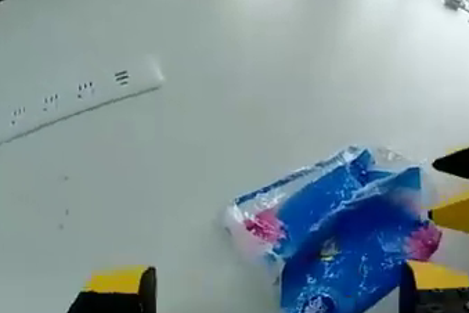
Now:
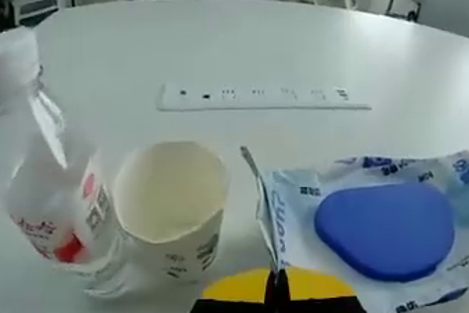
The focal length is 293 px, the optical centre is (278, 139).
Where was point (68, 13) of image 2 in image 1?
out of view
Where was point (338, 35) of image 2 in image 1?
out of view
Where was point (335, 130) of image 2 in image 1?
[92, 145]
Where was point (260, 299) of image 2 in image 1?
on the gripper
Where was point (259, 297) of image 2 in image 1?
on the gripper
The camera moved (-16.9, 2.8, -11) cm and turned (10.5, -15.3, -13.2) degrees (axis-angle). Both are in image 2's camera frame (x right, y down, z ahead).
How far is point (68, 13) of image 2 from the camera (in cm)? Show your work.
In image 1: out of view, so can't triangulate
Estimated depth ≈ 64.9 cm
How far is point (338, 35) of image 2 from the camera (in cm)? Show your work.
In image 1: out of view, so can't triangulate
Estimated depth ≈ 65.6 cm
